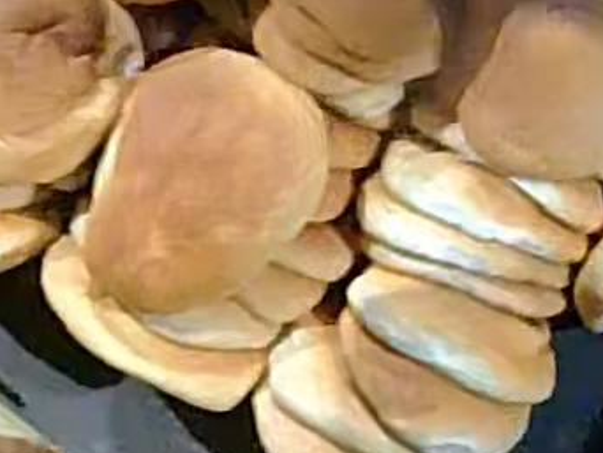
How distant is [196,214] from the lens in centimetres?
70.3

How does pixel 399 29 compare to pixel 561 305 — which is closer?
pixel 399 29

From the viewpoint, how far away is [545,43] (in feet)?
2.48

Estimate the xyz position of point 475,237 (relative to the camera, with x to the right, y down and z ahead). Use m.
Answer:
(0.116, 0.007, 0.740)

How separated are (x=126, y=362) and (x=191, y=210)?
116 millimetres

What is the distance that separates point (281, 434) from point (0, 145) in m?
0.26

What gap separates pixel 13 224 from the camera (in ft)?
2.49

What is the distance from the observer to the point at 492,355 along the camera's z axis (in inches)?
29.29

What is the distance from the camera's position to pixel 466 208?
2.417 ft

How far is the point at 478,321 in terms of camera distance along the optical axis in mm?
747

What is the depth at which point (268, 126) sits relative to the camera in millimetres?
714

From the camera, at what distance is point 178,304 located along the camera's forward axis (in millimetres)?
734

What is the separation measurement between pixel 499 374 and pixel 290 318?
14.7 cm

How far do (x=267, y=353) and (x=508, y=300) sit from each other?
0.17 m

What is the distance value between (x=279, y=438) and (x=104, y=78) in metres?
0.26

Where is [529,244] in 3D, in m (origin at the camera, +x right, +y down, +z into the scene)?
(0.157, 0.012, 0.759)

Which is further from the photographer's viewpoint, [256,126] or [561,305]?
[561,305]

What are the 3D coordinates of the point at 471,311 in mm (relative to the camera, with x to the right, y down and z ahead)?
(115, 57, 746)

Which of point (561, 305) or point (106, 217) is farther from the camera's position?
point (561, 305)

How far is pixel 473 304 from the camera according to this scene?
74.9cm

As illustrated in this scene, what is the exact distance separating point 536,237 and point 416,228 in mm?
88
